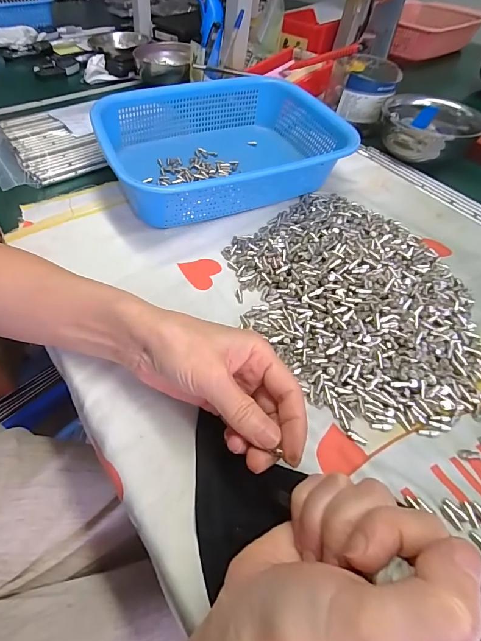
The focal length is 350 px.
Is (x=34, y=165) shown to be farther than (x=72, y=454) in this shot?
No

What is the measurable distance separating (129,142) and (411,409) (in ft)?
1.387

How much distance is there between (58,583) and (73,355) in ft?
0.907

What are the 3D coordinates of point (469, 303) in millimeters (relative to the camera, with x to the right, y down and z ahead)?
(201, -26, 360)

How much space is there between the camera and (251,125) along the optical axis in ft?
1.611

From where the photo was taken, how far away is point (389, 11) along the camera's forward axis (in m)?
0.651

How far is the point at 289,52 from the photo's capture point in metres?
0.556

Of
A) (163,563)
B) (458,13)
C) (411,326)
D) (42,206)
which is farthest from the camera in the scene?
(458,13)

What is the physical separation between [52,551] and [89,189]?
1.309 feet

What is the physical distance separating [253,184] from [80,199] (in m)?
0.211

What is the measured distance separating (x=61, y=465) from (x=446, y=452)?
15.13 inches

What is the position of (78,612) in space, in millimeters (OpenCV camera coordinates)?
(-155, 257, 364)

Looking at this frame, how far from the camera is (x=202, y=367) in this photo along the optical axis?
0.210 metres

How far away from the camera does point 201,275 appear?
0.338 metres

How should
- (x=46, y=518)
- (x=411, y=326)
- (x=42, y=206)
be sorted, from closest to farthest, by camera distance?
(x=411, y=326) < (x=42, y=206) < (x=46, y=518)

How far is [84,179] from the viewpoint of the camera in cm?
39.9

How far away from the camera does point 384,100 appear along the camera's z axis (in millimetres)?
486

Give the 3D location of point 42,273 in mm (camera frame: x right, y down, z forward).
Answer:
(-159, -41, 256)

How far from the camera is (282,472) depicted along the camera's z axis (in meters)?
0.255

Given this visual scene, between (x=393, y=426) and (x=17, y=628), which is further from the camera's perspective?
(x=17, y=628)

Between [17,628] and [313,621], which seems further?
[17,628]

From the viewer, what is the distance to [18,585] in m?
0.381

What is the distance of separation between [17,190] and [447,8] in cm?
108.0
